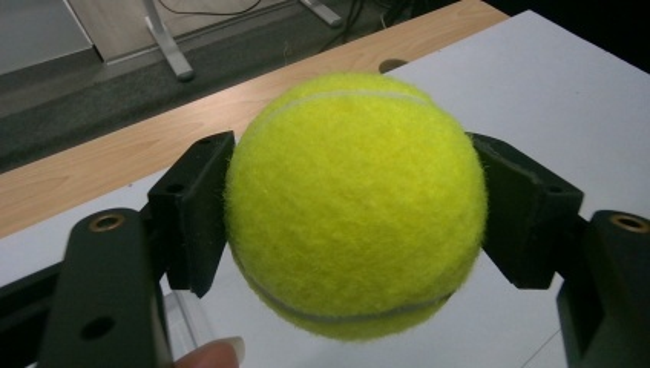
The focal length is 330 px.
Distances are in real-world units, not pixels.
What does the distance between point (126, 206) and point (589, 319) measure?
324 mm

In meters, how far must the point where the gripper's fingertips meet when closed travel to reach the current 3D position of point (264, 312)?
0.17

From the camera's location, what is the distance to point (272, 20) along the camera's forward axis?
5.698 ft

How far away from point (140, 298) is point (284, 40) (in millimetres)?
1746

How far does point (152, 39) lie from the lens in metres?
1.60

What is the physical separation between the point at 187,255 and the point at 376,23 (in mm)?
1871

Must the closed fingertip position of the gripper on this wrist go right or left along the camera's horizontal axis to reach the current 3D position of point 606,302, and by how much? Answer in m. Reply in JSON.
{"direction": "right", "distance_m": 0.046}

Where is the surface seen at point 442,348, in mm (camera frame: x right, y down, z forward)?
(83, 116, 233)

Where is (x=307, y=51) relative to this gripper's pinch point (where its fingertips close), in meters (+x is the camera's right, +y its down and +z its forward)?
(-0.089, -0.631, 1.480)

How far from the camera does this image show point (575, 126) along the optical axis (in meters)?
0.37

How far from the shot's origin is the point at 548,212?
0.08 meters

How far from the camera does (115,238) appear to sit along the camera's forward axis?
0.07 meters

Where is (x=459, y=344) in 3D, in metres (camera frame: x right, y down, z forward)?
(0.095, 0.114, 0.235)

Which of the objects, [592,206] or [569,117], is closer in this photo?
[592,206]

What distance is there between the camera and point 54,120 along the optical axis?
1270mm

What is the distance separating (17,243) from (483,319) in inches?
14.84

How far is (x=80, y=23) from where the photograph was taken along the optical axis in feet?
4.73

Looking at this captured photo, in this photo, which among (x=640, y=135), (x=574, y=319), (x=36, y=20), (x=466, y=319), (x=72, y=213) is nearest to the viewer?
(x=574, y=319)

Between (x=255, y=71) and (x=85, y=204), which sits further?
(x=255, y=71)

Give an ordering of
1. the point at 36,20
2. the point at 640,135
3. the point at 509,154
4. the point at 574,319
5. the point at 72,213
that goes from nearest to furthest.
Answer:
the point at 574,319 → the point at 509,154 → the point at 72,213 → the point at 640,135 → the point at 36,20

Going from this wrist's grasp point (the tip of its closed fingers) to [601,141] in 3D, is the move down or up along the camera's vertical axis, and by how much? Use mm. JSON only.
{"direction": "up", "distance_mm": 41}

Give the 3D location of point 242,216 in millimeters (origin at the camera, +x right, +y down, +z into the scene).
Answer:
(-21, 8, 83)

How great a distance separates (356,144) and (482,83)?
0.40 metres

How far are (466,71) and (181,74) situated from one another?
1.29 m

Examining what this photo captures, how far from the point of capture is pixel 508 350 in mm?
235

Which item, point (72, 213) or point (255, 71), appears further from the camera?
point (255, 71)

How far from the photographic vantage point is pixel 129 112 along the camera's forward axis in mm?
1306
